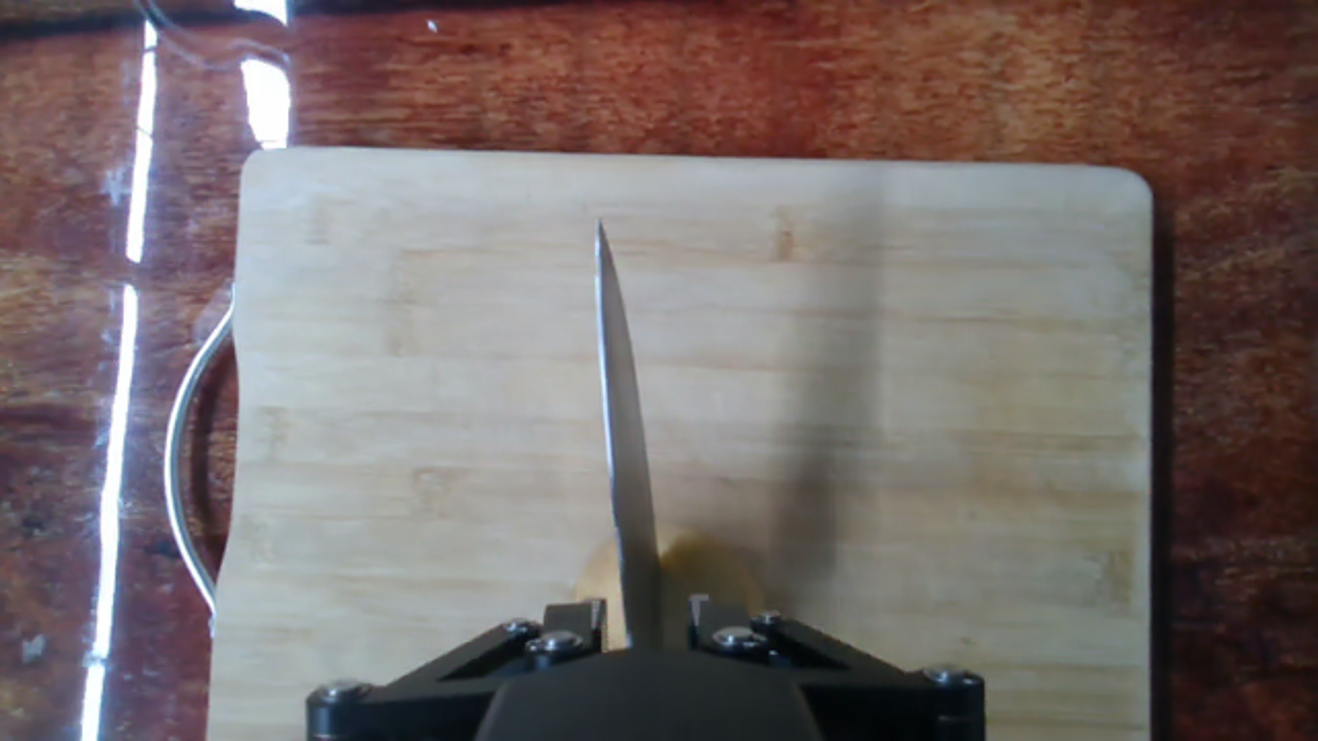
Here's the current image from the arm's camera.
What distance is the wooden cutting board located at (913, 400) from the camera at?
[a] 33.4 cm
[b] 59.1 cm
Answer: [a]
